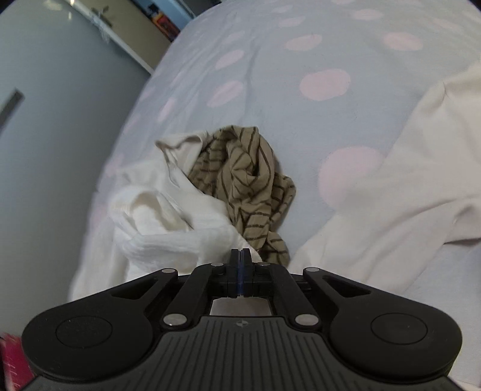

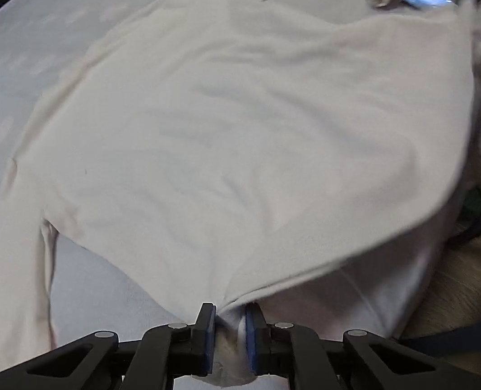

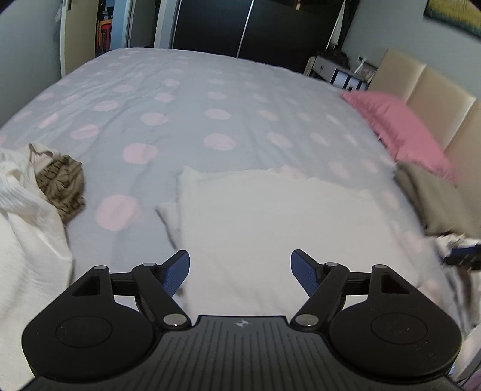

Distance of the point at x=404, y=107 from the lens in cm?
95.6 centimetres
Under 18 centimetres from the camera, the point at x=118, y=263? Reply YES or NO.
NO
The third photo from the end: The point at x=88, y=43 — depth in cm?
106.2 centimetres
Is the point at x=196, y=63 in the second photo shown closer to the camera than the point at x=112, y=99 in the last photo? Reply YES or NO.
YES
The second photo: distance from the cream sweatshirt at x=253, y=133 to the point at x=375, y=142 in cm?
11.9 centimetres
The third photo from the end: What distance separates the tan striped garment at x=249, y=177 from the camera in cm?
19.1 centimetres
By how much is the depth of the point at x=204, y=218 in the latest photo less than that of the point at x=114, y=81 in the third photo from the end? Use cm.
99.5 centimetres
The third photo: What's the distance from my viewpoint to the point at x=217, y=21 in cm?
171.1 centimetres
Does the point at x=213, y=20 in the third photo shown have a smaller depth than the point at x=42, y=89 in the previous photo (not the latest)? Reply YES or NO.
NO
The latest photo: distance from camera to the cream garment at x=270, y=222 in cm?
37.3 centimetres
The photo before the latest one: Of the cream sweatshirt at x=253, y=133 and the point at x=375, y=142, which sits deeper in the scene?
the cream sweatshirt at x=253, y=133
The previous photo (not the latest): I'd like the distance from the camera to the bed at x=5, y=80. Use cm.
63.0 centimetres
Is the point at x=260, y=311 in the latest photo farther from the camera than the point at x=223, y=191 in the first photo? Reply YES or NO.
YES
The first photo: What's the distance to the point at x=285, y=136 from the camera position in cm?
25.3 centimetres
